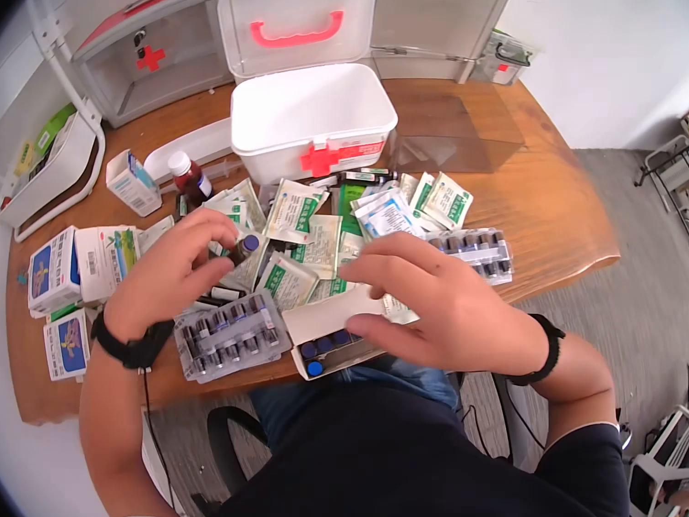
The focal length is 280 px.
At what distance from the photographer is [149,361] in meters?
0.243

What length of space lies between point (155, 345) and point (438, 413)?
398 mm

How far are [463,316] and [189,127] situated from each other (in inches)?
20.53

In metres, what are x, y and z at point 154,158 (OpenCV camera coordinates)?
(-0.343, -0.175, 0.395)

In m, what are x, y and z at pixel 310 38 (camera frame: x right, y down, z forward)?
(-0.062, -0.342, 0.337)

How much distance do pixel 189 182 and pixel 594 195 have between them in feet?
2.646

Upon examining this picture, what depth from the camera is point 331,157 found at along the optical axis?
34.5cm

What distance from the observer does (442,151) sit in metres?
0.425

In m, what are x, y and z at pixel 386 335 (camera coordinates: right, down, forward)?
(0.027, 0.051, 0.180)

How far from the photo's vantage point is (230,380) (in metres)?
0.325

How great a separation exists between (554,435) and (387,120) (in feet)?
1.400

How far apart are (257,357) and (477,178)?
0.440 meters

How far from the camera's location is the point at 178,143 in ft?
1.274

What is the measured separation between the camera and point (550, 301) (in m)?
1.068

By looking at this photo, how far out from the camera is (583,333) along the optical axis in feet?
3.206

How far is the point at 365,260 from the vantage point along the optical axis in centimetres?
16.6

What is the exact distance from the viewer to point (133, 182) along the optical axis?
1.001ft
